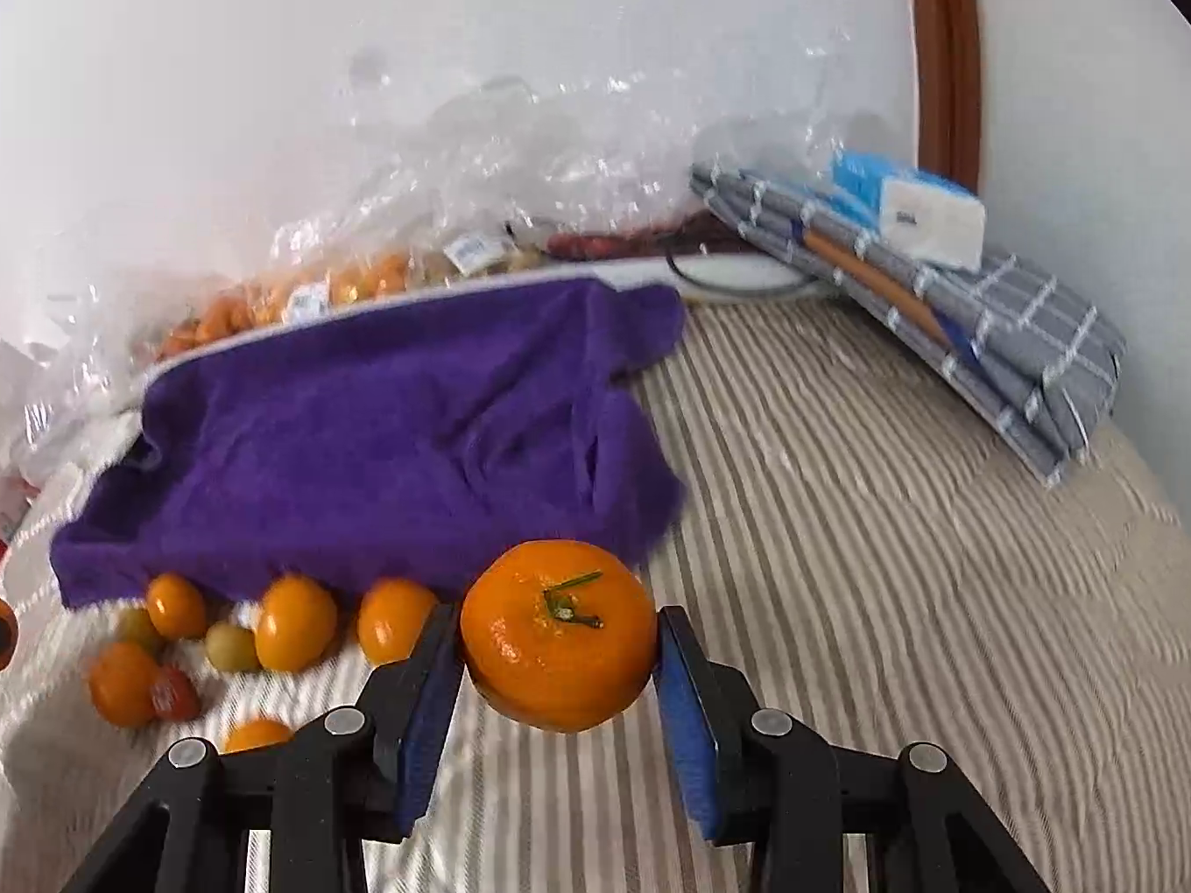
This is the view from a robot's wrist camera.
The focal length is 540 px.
Distance to the camera of the folded grey checked cloth near column 986, row 325, compared with the purple towel near column 391, row 430: closer.
the depth move for the folded grey checked cloth near column 986, row 325 to reach the stemmed mandarin, relative to the camera, is closer
The direction the folded grey checked cloth near column 986, row 325 must move sideways to be horizontally centred in the image is left.
With the purple towel near column 391, row 430 as the reference, the folded grey checked cloth near column 986, row 325 lies to the right in the picture.
Relative to the folded grey checked cloth near column 986, row 325, the stemmed mandarin is on the left in the image.
Toward the purple towel near column 391, row 430, the stemmed mandarin must move in the image in this vertical direction: up.
Considering only the image's vertical axis, the way the stemmed mandarin lies from the folded grey checked cloth near column 986, row 325 is down.
